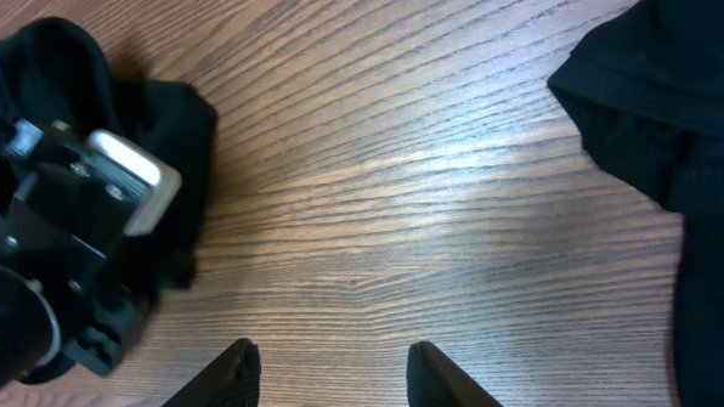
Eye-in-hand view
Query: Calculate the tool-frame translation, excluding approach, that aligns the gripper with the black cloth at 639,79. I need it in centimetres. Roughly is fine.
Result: right by 13 cm, up by 6 cm
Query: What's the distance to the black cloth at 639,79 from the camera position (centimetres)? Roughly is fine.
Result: 17 cm
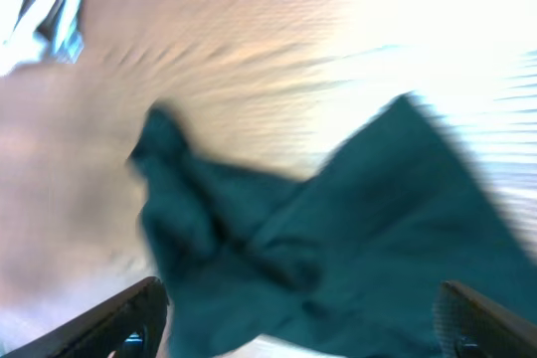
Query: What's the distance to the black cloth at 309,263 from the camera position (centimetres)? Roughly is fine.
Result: 33 cm
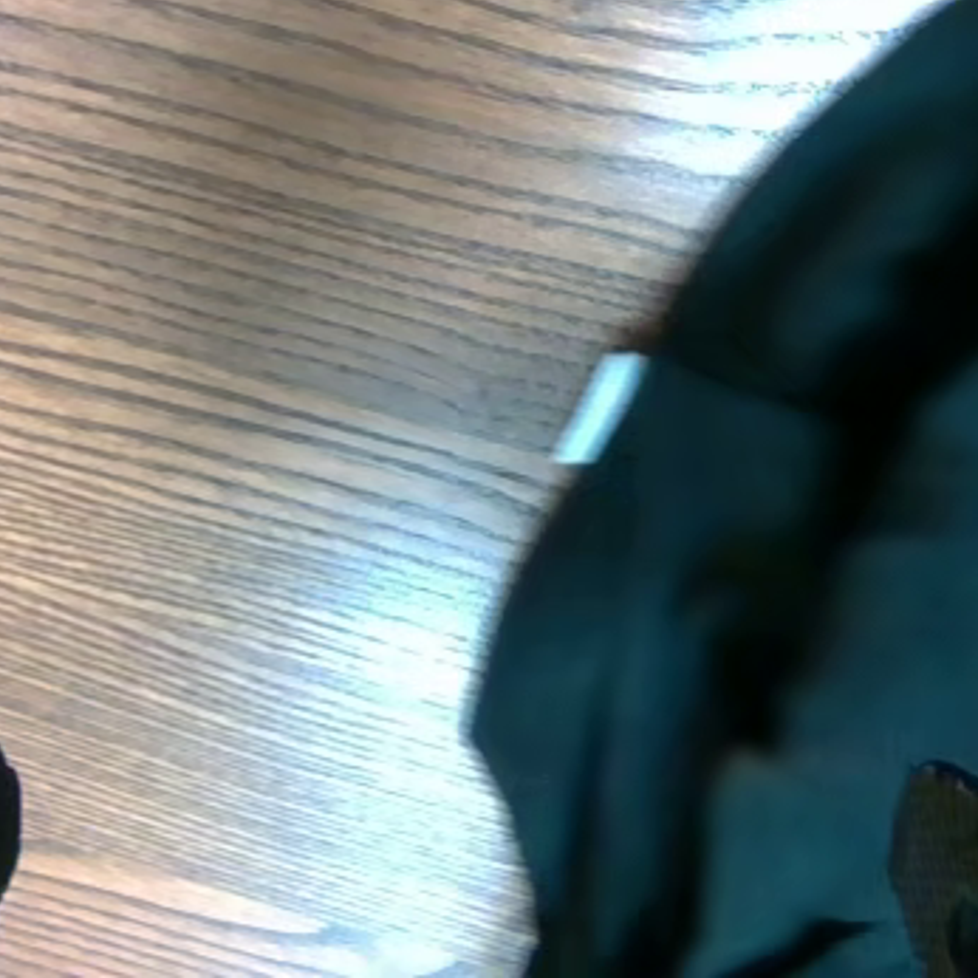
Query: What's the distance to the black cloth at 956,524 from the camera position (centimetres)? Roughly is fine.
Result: 19 cm
